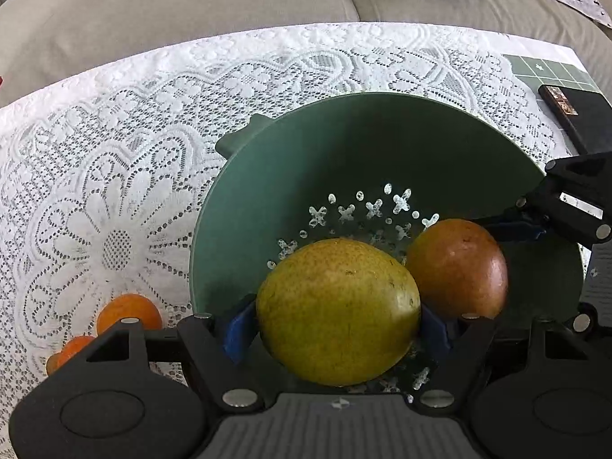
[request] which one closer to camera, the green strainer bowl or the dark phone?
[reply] the green strainer bowl
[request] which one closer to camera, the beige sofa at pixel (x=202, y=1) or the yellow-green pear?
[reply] the yellow-green pear
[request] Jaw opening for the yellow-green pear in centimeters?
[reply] about 5.8 centimeters
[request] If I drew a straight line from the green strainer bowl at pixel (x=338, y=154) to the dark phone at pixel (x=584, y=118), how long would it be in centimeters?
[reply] about 33.8 centimeters
